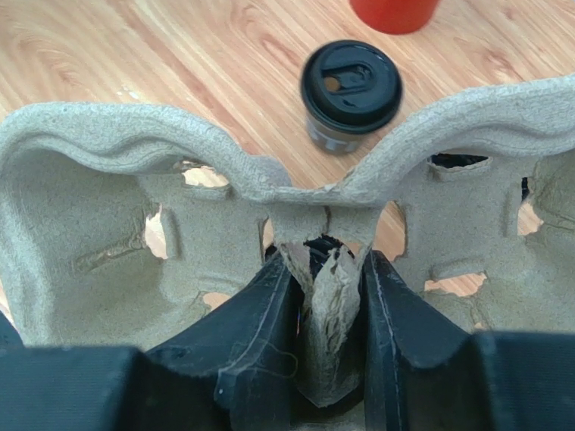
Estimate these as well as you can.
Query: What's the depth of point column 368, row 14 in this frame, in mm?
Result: about 528 mm
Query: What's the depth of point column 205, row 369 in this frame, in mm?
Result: about 65 mm
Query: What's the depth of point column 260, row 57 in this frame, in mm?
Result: about 524 mm
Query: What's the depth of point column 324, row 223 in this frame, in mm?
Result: about 109 mm
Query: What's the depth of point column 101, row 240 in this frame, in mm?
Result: about 157 mm
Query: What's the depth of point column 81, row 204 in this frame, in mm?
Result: about 149 mm
